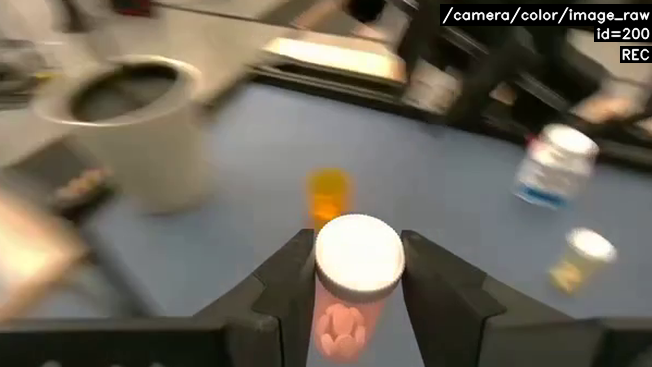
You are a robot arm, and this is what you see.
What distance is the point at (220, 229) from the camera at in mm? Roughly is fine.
393
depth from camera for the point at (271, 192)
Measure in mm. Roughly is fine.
435
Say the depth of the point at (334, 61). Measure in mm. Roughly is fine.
669
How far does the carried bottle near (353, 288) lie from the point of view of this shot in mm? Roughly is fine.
91
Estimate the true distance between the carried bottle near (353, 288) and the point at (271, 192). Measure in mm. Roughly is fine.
352
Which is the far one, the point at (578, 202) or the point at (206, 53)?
point at (206, 53)
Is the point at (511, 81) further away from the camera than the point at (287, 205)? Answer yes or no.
No
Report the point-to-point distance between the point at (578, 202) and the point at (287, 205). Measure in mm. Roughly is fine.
344
